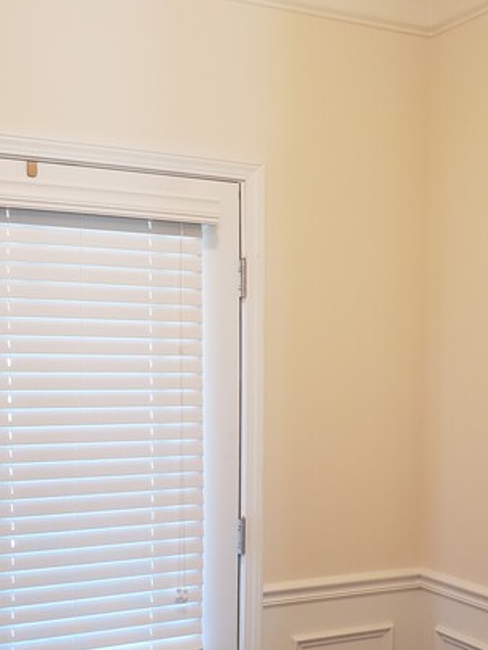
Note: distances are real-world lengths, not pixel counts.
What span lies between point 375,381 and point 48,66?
4.40 feet

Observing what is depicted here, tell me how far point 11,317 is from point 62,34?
780 millimetres

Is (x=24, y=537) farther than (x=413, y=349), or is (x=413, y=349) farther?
(x=413, y=349)

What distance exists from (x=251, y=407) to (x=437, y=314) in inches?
28.0

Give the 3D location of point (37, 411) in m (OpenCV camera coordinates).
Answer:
(-0.56, 0.24, 2.79)

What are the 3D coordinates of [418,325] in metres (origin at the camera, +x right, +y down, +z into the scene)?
(0.58, 0.00, 3.32)

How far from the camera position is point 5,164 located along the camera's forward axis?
2.79m

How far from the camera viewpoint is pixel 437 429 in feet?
10.6

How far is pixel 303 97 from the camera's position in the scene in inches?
124

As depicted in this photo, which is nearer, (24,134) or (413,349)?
(24,134)

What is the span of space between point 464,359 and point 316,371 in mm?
469

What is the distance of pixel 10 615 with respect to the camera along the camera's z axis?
273 cm

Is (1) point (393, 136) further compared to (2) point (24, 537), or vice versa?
(1) point (393, 136)

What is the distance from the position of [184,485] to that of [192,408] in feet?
0.74

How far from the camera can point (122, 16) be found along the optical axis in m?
2.94

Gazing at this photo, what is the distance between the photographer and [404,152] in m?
3.31

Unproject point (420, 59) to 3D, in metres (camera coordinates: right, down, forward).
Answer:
(0.58, -0.86, 3.35)

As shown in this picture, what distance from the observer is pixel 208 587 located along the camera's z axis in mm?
2976

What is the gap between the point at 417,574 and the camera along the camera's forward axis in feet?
10.7

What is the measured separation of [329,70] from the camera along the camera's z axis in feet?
10.5

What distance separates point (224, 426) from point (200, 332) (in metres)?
0.29
